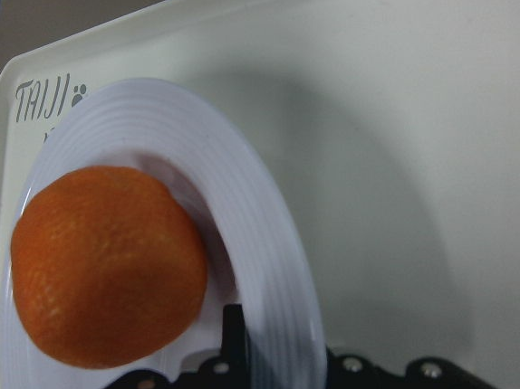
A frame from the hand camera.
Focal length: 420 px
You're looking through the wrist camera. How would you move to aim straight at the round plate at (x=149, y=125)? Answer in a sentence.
Before approaching the round plate, the arm must first move 4.3 centimeters left and 7.9 centimeters up.
